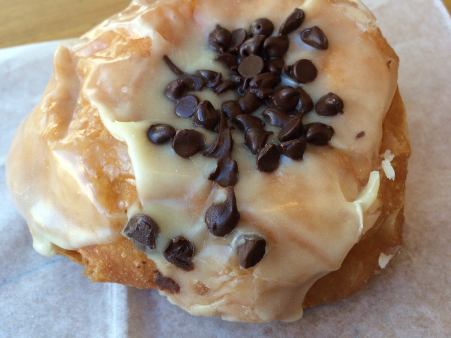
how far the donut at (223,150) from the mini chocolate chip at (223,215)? Approximately 1.7 cm
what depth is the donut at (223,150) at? Approximately 17.8 cm
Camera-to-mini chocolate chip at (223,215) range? Approximately 17.2 cm
